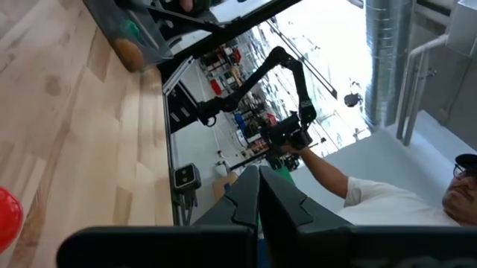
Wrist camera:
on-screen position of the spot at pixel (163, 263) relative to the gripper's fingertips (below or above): Below
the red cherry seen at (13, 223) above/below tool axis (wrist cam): 59 mm down
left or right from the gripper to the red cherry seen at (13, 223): Left
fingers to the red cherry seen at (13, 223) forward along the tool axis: 39 mm
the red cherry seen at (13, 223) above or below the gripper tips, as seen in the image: Below
